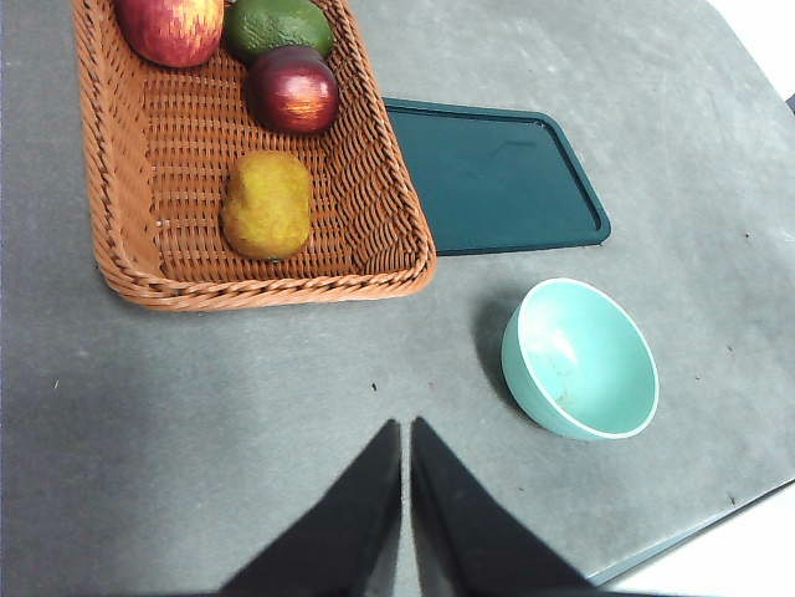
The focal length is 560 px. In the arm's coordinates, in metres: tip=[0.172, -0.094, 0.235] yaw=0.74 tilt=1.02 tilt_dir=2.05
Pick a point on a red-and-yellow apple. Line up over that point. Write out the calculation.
Red-and-yellow apple: pixel (172, 27)
Going straight down, the gripper lands at: (244, 587)
Offset right in the picture ≈ -0.111 m
Offset up in the picture ≈ 0.314 m
Picture right, in the arm's axes = (cos(yaw), sin(yaw)) = (cos(0.74), sin(0.74)) = (0.738, 0.674)
Picture up, in the arm's axes = (-sin(yaw), cos(yaw)) = (-0.674, 0.738)
Move = offset right × picture right + offset up × picture up = -0.111 × (0.738, 0.674) + 0.314 × (-0.674, 0.738) = (-0.294, 0.157) m
Goal = tip + move = (0.172, -0.094) + (-0.294, 0.157) = (-0.122, 0.063) m
Length of the move = √((-0.294)² + 0.157²) = 0.333 m
Lined up already (within 0.02 m)? 0.333 ≥ 0.02, so no
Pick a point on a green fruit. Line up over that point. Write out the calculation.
Green fruit: pixel (280, 23)
Going straight down, the gripper lands at: (244, 587)
Offset right in the picture ≈ -0.047 m (as if seen from straight overhead; perspective puts the point's pixel right of the landing spot)
Offset up in the picture ≈ 0.358 m
Picture right, in the arm's axes = (cos(yaw), sin(yaw)) = (cos(0.74), sin(0.74)) = (0.738, 0.674)
Picture up, in the arm's axes = (-sin(yaw), cos(yaw)) = (-0.674, 0.738)
Move = offset right × picture right + offset up × picture up = -0.047 × (0.738, 0.674) + 0.358 × (-0.674, 0.738) = (-0.276, 0.233) m
Goal = tip + move = (0.172, -0.094) + (-0.276, 0.233) = (-0.104, 0.139) m
Length of the move = √((-0.276)² + 0.233²) = 0.361 m
Lined up already (within 0.02 m)? 0.361 ≥ 0.02, so no
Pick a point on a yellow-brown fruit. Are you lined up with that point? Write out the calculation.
Yellow-brown fruit: pixel (267, 205)
Going straight down, the gripper lands at: (244, 587)
Offset right in the picture ≈ -0.029 m (as if seen from straight overhead; perspective puts the point's pixel right of the landing spot)
Offset up in the picture ≈ 0.193 m
Picture right, in the arm's axes = (cos(yaw), sin(yaw)) = (cos(0.74), sin(0.74)) = (0.738, 0.674)
Picture up, in the arm's axes = (-sin(yaw), cos(yaw)) = (-0.674, 0.738)
Move = offset right × picture right + offset up × picture up = -0.029 × (0.738, 0.674) + 0.193 × (-0.674, 0.738) = (-0.151, 0.123) m
Goal = tip + move = (0.172, -0.094) + (-0.151, 0.123) = (0.021, 0.029) m
Length of the move = √((-0.151)² + 0.123²) = 0.195 m
Lined up (within 0.02 m)? 0.195 ≥ 0.02, so no
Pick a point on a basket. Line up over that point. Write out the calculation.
Basket: pixel (126, 187)
Going straight down, the gripper lands at: (244, 587)
Offset right in the picture ≈ -0.106 m
Offset up in the picture ≈ 0.188 m
Picture right, in the arm's axes = (cos(yaw), sin(yaw)) = (cos(0.74), sin(0.74)) = (0.738, 0.674)
Picture up, in the arm's axes = (-sin(yaw), cos(yaw)) = (-0.674, 0.738)
Move = offset right × picture right + offset up × picture up = -0.106 × (0.738, 0.674) + 0.188 × (-0.674, 0.738) = (-0.205, 0.067) m
Goal = tip + move = (0.172, -0.094) + (-0.205, 0.067) = (-0.033, -0.027) m
Length of the move = √((-0.205)² + 0.067²) = 0.216 m
Lined up already (within 0.02 m)? 0.216 ≥ 0.02, so no
